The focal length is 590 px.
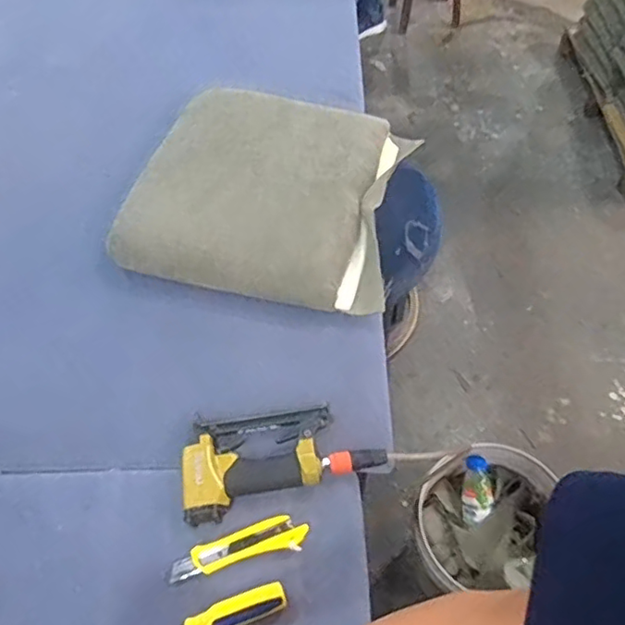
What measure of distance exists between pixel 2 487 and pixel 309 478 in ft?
1.34

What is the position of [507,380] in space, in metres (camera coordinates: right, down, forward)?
(0.587, 0.205, 1.773)

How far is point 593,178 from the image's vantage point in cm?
226.2

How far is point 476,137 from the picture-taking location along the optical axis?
2.47m

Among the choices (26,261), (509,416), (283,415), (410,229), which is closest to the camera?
(283,415)

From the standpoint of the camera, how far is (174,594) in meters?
0.68

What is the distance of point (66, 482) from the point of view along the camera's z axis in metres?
0.78

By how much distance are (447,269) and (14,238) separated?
1.38 meters

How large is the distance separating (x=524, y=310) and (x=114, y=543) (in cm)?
156.6

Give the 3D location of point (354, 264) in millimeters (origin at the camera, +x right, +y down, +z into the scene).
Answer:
(67, -75, 934)

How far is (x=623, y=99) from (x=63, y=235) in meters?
2.21

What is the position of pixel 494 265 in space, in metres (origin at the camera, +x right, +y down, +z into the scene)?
(0.636, -0.163, 2.062)

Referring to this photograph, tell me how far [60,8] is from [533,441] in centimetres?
170.0

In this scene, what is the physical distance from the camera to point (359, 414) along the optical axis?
0.80 m

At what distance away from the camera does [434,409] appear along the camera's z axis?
1.74m

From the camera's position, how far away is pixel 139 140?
1.17 m

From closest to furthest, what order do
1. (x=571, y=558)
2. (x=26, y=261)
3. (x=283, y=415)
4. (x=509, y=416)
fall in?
(x=571, y=558), (x=283, y=415), (x=26, y=261), (x=509, y=416)

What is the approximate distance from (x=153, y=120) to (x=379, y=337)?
678 mm

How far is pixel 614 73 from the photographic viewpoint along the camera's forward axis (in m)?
2.32

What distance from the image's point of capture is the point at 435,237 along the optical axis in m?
1.32

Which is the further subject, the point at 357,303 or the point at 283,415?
the point at 357,303
